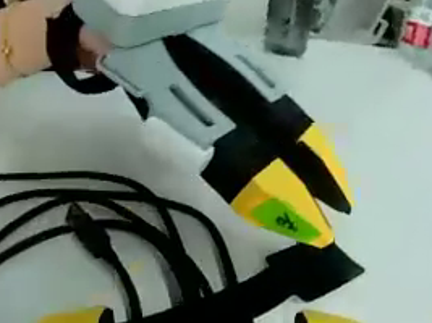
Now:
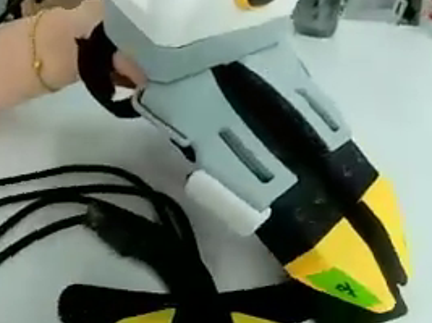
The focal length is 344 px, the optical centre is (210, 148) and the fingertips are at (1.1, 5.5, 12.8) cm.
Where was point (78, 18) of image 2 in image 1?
[50, 2]
